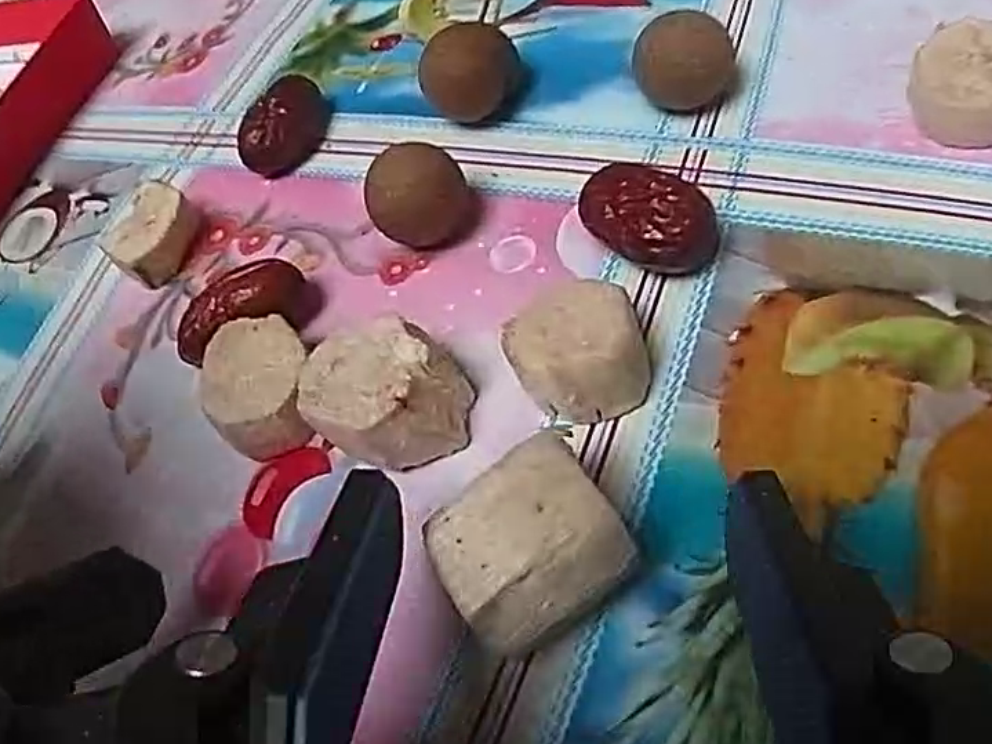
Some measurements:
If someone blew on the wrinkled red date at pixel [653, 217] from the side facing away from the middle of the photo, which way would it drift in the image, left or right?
left
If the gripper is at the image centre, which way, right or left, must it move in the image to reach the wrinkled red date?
right
